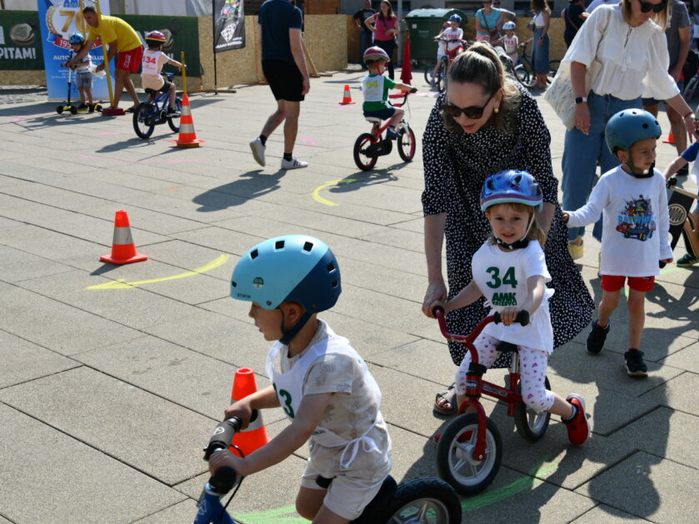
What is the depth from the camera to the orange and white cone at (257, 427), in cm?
390.2
